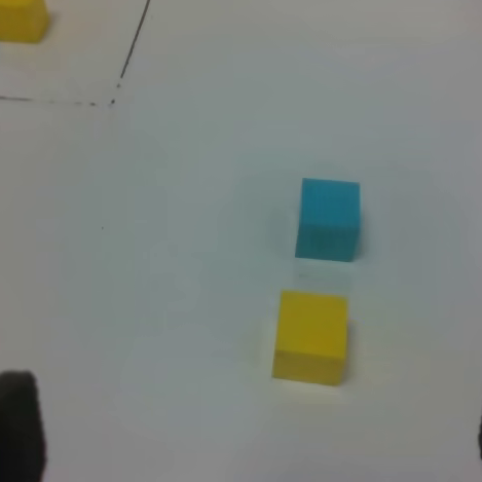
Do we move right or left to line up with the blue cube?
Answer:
right
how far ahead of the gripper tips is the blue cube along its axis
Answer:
approx. 10.9 inches
